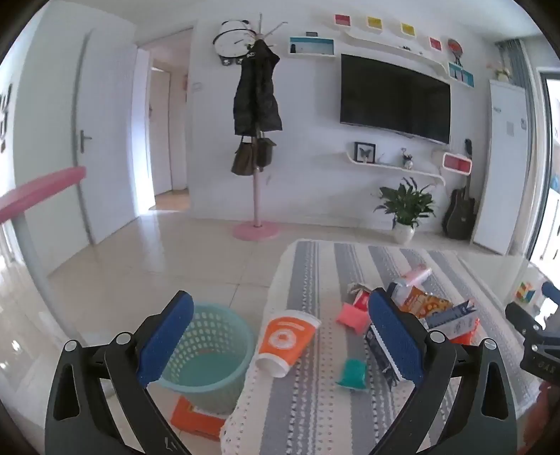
(1) Tell me how far into the scene point (x=271, y=229) sits, measured from the camera. Use metres. Format: JSON
Solution: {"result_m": 1.80}
(2) How much larger is the depth of point (x=163, y=215) than that of point (x=128, y=240) in metres? Format: JSON
Solution: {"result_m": 0.58}
(3) dist point (x=286, y=260) to point (x=256, y=76) in metres? Format: JSON
Solution: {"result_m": 1.20}
(4) Estimate depth: point (x=342, y=272). Use metres. Format: JSON
Solution: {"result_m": 0.58}
